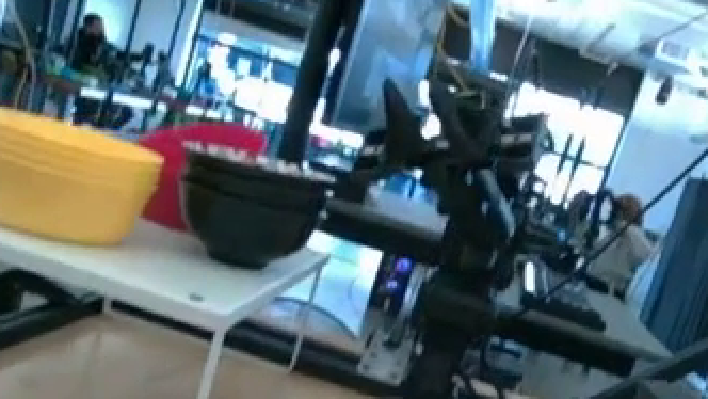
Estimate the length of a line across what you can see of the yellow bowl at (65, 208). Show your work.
True size ≈ 4.1 cm
Edges: (54, 240), (63, 176)
Size in pixels = √((63 − 54)² + (240 − 176)²) = 65 px
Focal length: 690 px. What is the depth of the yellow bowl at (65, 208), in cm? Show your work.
Distance from the camera = focal length × true size ÷ size in pixels = 690 × 4.1 ÷ 65 = 43.5 cm
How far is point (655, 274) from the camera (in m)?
5.787
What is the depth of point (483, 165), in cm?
61.2
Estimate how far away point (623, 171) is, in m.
4.902
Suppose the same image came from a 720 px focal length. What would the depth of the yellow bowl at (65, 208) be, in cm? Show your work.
Distance from the camera = focal length × true size ÷ size in pixels = 720 × 4.1 ÷ 65 = 45.4 cm
